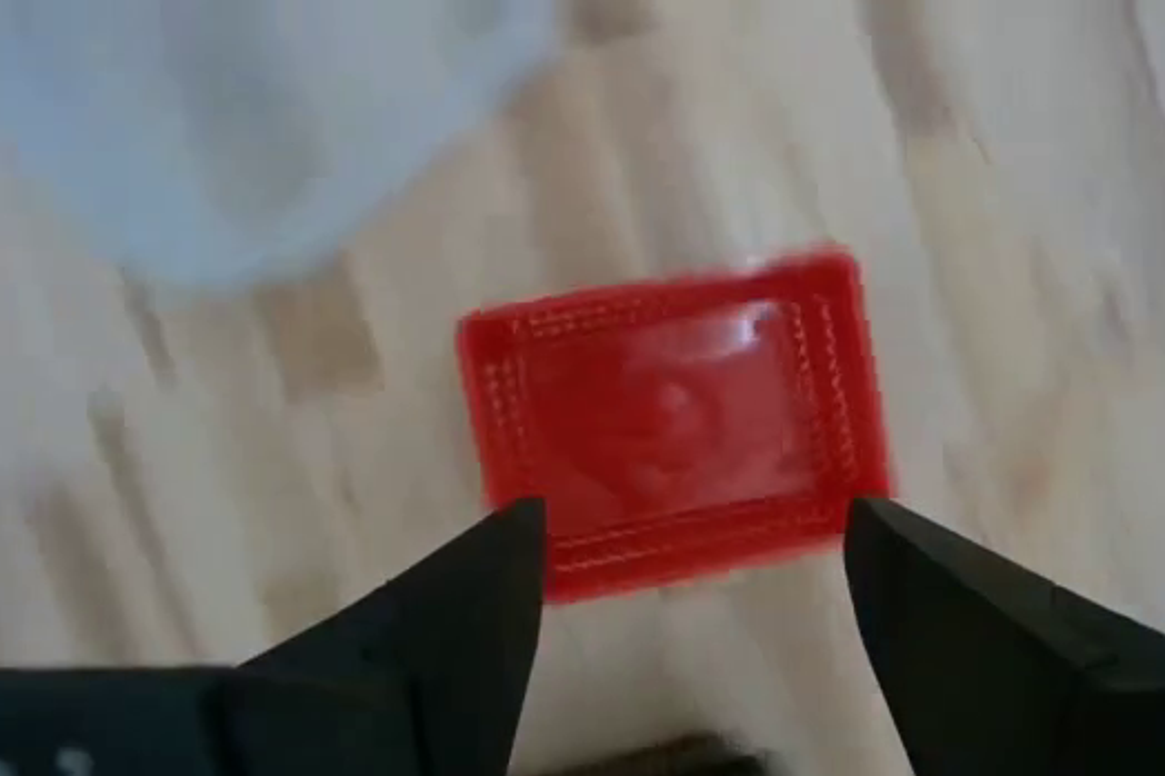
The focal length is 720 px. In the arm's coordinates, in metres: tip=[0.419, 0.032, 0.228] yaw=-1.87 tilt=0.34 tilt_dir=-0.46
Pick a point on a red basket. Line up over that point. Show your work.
Red basket: at (668, 423)
Where the gripper would land: (614, 431)
Gap right in the picture ≈ 0.025 m
Gap up in the picture ≈ 0.004 m
Picture right, in the arm's axes = (cos(yaw), sin(yaw)) = (cos(-1.87), sin(-1.87)) = (-0.295, -0.956)
Picture up, in the arm's axes = (-sin(yaw), cos(yaw)) = (0.956, -0.295)
Move = gap right · picture right + gap up · picture up = 0.025 · (-0.295, -0.956) + 0.004 · (0.956, -0.295) = (-0.004, -0.025) m
Target = tip + move = (0.419, 0.032) + (-0.004, -0.025) = (0.415, 0.007) m
Distance to move = √((-0.004)² + (-0.025)²) = 0.025 m
Lined up before moving (within 0.02 m)? 0.025 ≥ 0.02, so no
